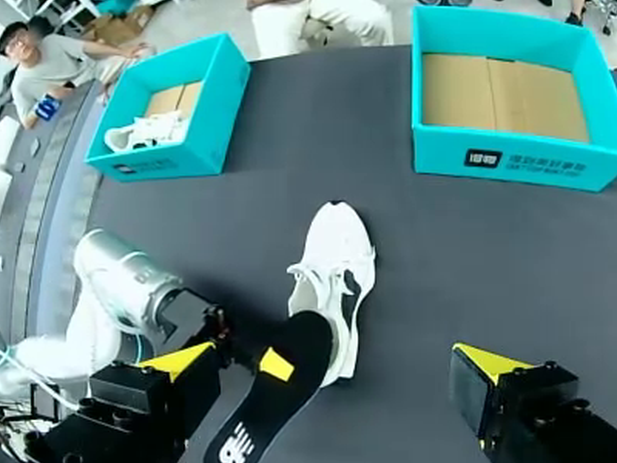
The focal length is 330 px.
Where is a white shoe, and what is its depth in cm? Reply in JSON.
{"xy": [333, 275], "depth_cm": 45.4}
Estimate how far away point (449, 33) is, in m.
0.534
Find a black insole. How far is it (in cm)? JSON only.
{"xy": [303, 344], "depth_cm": 39.8}
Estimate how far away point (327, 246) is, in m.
0.484
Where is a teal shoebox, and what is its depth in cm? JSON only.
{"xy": [515, 99], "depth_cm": 53.5}
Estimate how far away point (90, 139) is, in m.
1.077
